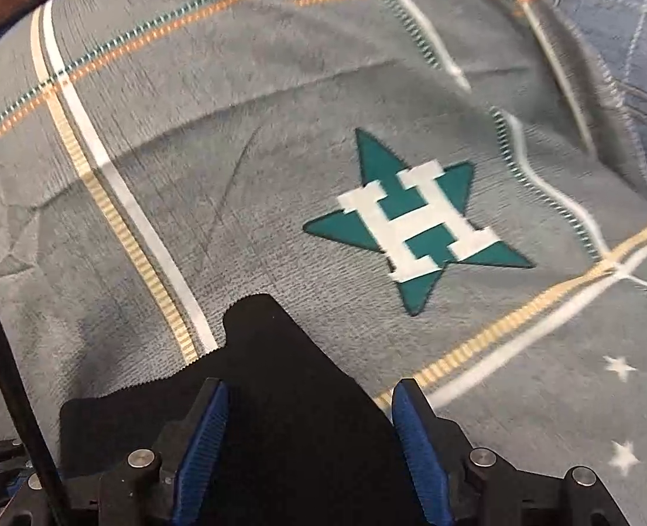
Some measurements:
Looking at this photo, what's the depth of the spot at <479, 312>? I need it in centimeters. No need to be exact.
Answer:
Looking through the camera, the spot at <479, 312> is about 15 cm away.
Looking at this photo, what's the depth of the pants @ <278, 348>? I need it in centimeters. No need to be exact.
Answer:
Looking through the camera, the pants @ <278, 348> is about 12 cm away.
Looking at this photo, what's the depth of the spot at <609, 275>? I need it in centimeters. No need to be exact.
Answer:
Looking through the camera, the spot at <609, 275> is about 15 cm away.
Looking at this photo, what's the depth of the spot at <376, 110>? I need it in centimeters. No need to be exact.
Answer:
Looking through the camera, the spot at <376, 110> is about 18 cm away.
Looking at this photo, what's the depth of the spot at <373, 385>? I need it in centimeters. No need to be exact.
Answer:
Looking through the camera, the spot at <373, 385> is about 13 cm away.
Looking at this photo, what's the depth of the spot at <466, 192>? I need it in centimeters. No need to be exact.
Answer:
Looking through the camera, the spot at <466, 192> is about 18 cm away.
